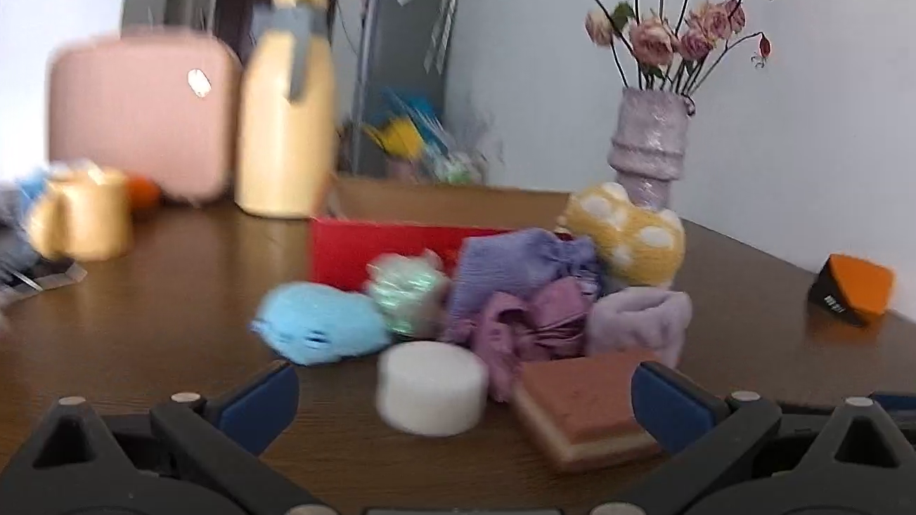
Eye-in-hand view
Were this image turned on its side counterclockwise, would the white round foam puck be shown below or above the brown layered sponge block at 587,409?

Below.

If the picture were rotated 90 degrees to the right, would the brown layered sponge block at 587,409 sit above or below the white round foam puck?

Below.

